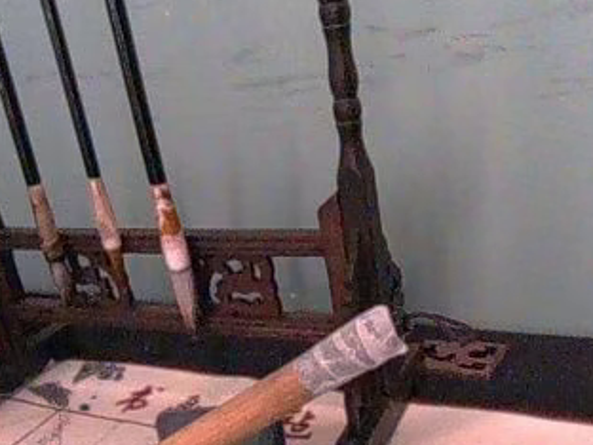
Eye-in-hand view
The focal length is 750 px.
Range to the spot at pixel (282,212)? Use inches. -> It's roughly 19.7 inches from the lens.
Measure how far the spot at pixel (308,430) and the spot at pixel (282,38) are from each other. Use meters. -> 0.229 meters
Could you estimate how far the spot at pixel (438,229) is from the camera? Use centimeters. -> Close to 45.0 centimeters.
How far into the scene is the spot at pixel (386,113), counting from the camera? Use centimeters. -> Close to 43.8 centimeters.
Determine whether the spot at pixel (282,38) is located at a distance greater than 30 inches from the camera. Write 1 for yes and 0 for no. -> 0
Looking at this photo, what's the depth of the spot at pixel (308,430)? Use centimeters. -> Estimated at 38.3 centimeters.
